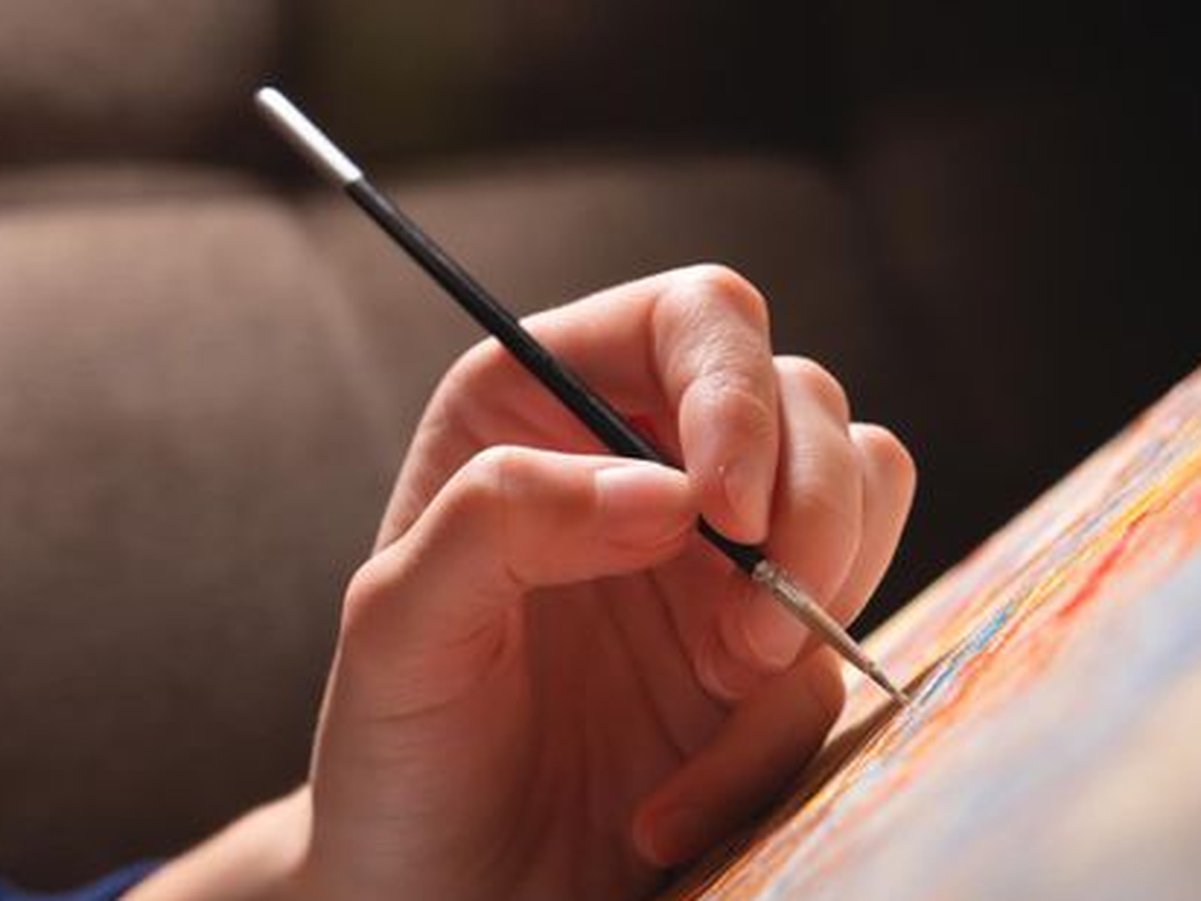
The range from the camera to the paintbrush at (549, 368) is 42.0 centimetres.
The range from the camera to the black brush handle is 42.0 centimetres.
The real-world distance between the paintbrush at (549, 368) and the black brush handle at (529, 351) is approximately 0.5 centimetres.
